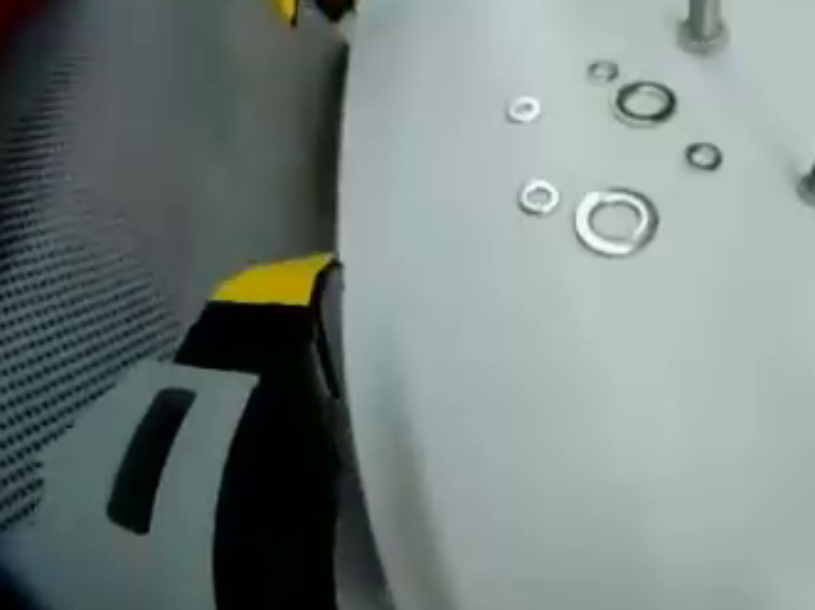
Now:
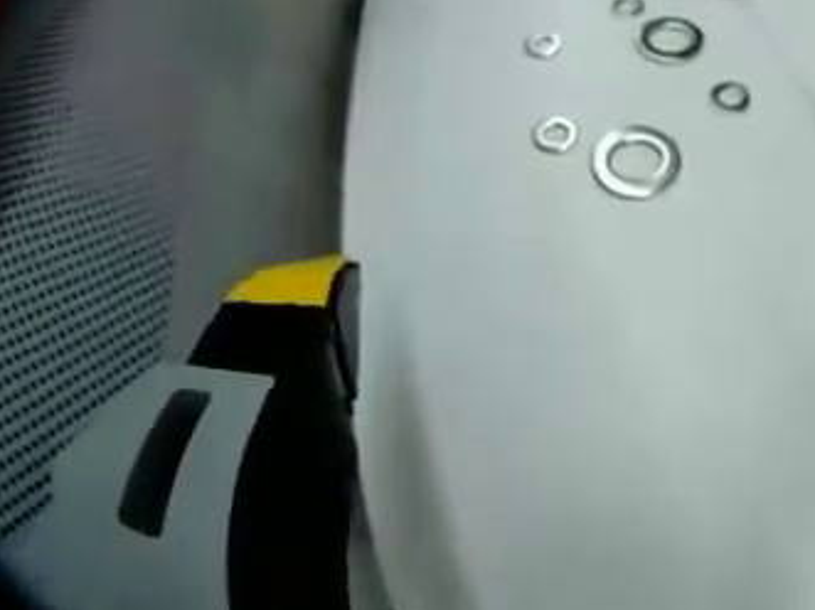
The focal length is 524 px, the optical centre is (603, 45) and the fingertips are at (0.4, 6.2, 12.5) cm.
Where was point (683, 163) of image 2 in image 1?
[660, 221]
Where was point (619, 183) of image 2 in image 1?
[600, 242]
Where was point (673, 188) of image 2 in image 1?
[652, 245]
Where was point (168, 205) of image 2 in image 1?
[167, 262]
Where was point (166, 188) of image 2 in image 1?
[164, 245]
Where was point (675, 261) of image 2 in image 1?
[657, 314]
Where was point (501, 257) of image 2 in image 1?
[490, 313]
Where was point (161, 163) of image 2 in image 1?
[158, 222]
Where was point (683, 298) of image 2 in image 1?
[665, 348]
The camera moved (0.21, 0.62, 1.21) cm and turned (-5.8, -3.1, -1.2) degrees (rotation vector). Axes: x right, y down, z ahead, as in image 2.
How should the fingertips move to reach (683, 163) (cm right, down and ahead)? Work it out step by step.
Same point in image 1: (660, 221)
Lens distortion: small
With the camera's turn undone = (660, 221) rotated by (5.8, 3.1, 1.2) degrees = (684, 166)
Shift in y = 166 - 163 = 3 px, too small to triangulate
Estimated depth: about 20.7 cm
Right of the camera = (x - centre x) * depth / focal length = (683 - 603) * 20.7 / 524 = 3.2 cm
Down from the camera = (y - centre y) * depth / focal length = (163 - 45) * 20.7 / 524 = 4.7 cm
Offset = (right, down, depth) - fingertips = (3.2, 4.7, 20.7) - (0.4, 6.2, 12.5) = (2.8, -1.5, 8.2) cm
Between the fingers? no
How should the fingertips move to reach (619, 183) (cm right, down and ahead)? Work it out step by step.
Same point in image 1: (600, 242)
Lens distortion: small
With the camera's turn undone = (600, 242) rotated by (5.8, 3.1, 1.2) degrees = (625, 184)
Shift in x = 625 - 619 = 6 px, too small to triangulate
Estimated depth: about 20.1 cm
Right of the camera = (x - centre x) * depth / focal length = (619 - 603) * 20.1 / 524 = 0.6 cm
Down from the camera = (y - centre y) * depth / focal length = (183 - 45) * 20.1 / 524 = 5.3 cm
Offset = (right, down, depth) - fingertips = (0.6, 5.3, 20.1) - (0.4, 6.2, 12.5) = (0.2, -0.9, 7.6) cm
Between the fingers? no
